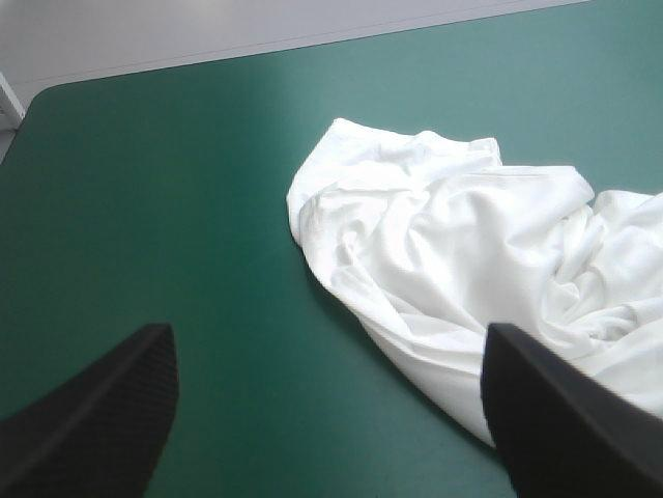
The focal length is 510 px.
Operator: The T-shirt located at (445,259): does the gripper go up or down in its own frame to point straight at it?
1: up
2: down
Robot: 2
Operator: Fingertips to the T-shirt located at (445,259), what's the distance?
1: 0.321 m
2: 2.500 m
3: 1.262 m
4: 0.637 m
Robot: 1
